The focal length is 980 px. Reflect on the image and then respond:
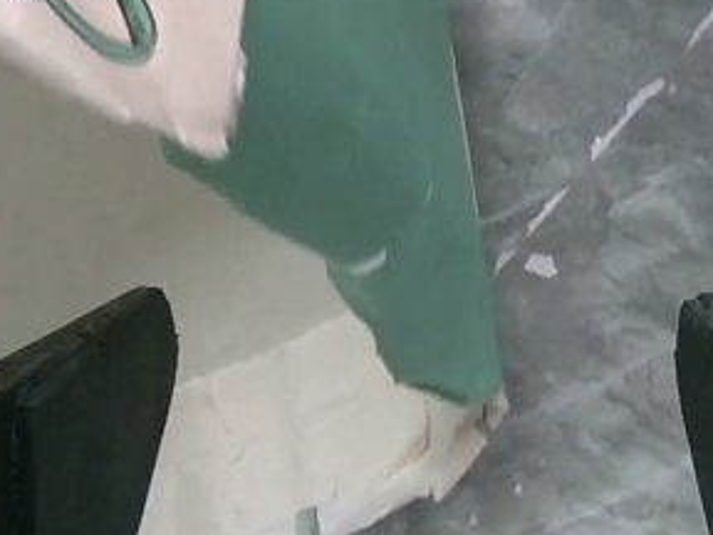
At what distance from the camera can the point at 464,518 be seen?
0.262 metres

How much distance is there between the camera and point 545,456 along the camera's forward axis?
25.9 centimetres

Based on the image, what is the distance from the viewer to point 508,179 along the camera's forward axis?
0.275 m

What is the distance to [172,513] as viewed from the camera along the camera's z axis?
28.3 centimetres

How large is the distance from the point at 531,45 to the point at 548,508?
13.0cm

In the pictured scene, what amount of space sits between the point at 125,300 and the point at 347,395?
13.8cm

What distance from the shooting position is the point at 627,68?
0.271 meters

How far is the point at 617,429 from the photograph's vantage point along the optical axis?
10.05 inches

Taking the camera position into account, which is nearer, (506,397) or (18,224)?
(506,397)

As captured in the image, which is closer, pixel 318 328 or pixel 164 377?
pixel 164 377

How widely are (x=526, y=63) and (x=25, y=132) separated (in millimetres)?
159

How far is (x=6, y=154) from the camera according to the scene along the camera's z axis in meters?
0.317

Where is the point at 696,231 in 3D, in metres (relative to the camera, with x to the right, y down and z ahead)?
(0.093, -0.010, 0.258)

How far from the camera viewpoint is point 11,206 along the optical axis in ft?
1.029

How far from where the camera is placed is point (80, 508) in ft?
0.395

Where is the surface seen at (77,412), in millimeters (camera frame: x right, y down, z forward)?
(-32, 17, 120)

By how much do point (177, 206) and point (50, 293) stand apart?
46mm

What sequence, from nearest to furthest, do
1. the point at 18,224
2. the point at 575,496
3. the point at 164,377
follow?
1. the point at 164,377
2. the point at 575,496
3. the point at 18,224

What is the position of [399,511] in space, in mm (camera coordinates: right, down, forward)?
(12, 65, 267)

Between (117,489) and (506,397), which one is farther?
(506,397)

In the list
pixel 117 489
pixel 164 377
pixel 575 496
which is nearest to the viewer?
pixel 117 489

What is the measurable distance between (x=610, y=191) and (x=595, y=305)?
3.2 centimetres

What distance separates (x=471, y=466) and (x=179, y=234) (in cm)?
11.0
